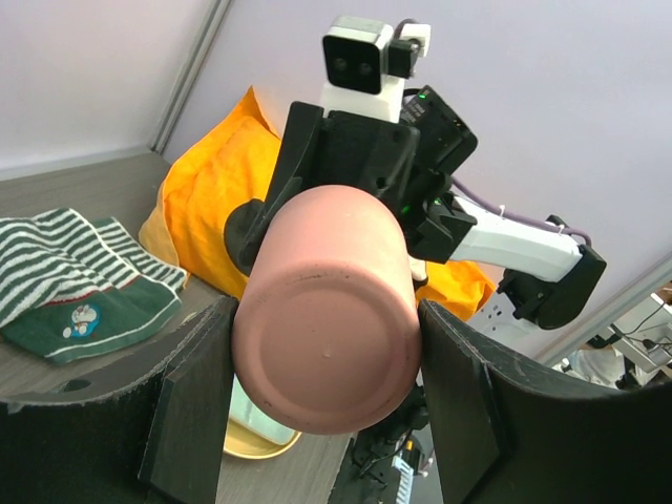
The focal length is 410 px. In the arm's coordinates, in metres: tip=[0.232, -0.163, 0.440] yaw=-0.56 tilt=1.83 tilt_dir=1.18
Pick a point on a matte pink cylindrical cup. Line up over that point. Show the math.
Matte pink cylindrical cup: pixel (326, 343)
Going straight down, the gripper lands at: (327, 304)
Gap right in the picture ≈ -0.001 m
Gap up in the picture ≈ -0.022 m
Picture right, in the arm's axes = (cos(yaw), sin(yaw)) = (cos(-0.56), sin(-0.56)) = (0.847, -0.531)
Picture up, in the arm's axes = (-sin(yaw), cos(yaw)) = (0.531, 0.847)
Move = gap right × picture right + gap up × picture up = -0.001 × (0.847, -0.531) + (-0.022) × (0.531, 0.847) = (-0.013, -0.018) m
New position = tip + move = (0.232, -0.163) + (-0.013, -0.018) = (0.219, -0.181) m
Length of the move = √((-0.013)² + (-0.018)²) = 0.022 m
Lined up to begin with (within 0.02 m)? 0.022 ≥ 0.02, so no
